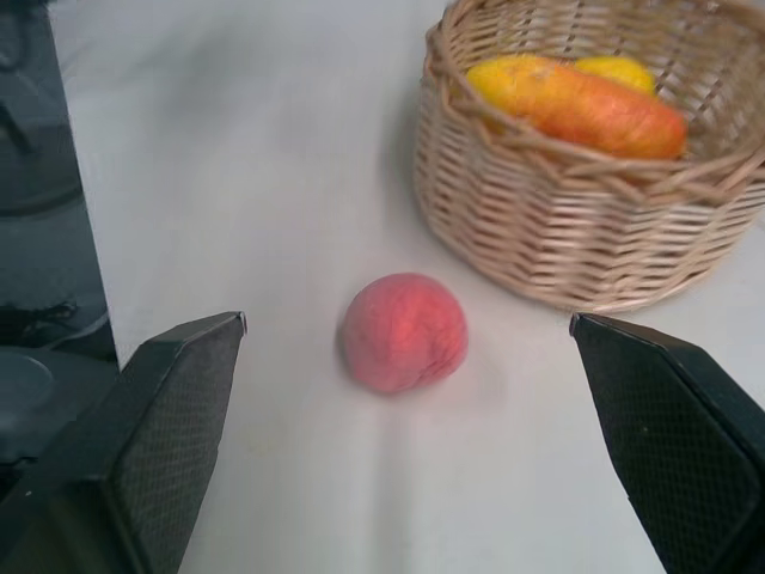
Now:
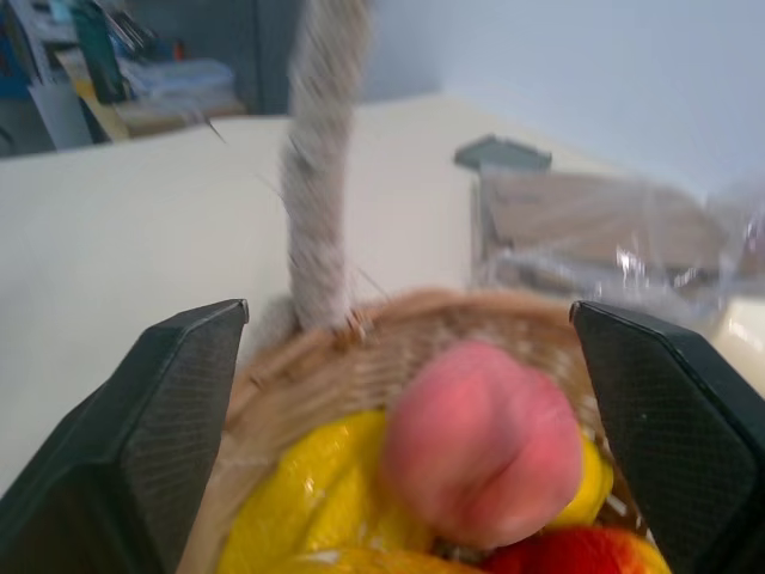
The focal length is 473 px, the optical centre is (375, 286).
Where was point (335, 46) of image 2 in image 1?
out of view
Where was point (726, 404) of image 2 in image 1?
on the gripper
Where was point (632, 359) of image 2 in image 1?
on the gripper
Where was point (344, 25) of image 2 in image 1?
out of view
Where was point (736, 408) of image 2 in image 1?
on the gripper
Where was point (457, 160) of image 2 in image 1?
out of view
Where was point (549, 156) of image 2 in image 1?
out of view
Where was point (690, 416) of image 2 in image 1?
on the gripper
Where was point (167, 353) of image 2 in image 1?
on the gripper
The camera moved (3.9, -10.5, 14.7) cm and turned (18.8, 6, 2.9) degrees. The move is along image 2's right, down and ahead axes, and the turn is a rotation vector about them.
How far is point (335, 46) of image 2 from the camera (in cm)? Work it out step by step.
In image 1: out of view, so can't triangulate
Depth: about 10.7 cm
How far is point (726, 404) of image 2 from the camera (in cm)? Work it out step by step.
In image 1: it moves with the camera, so can't triangulate
Depth: about 6.1 cm
